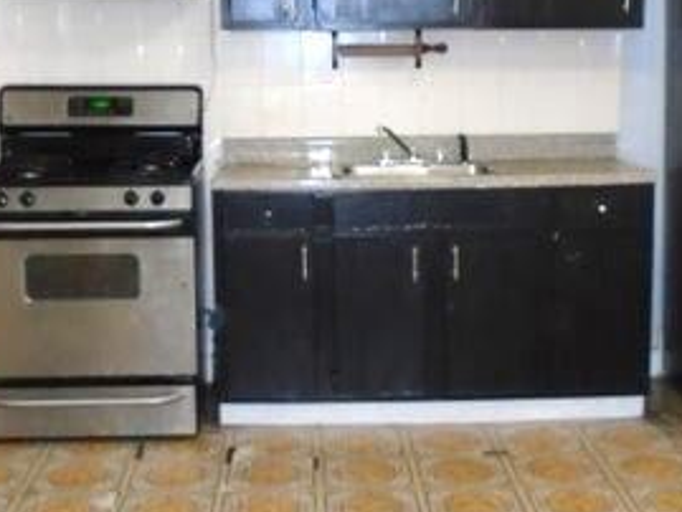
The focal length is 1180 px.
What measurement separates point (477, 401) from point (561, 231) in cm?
67

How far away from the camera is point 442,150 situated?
15.2ft

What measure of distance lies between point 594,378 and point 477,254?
2.06 feet

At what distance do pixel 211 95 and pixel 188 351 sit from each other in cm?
110

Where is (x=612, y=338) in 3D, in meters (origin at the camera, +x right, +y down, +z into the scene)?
(0.96, 0.29, 4.21)

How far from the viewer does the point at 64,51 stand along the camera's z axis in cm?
457

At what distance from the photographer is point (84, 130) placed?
4533 mm

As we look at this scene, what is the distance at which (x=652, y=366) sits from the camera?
4.81 metres

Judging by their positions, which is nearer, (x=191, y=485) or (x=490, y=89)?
(x=191, y=485)

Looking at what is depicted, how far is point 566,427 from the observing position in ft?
13.8

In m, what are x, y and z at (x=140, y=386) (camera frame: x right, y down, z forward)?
(-0.69, 0.45, 4.06)

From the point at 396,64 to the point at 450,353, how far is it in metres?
1.18

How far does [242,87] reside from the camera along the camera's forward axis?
15.1ft

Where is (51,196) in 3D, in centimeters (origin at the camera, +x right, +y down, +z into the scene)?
(-97, -20, 397)

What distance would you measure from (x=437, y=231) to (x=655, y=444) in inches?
40.7

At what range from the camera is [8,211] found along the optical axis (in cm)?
397

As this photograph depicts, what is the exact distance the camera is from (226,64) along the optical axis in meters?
4.59

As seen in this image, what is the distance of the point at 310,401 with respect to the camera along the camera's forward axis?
421cm

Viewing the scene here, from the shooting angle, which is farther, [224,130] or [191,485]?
[224,130]

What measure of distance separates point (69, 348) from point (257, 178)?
0.87m
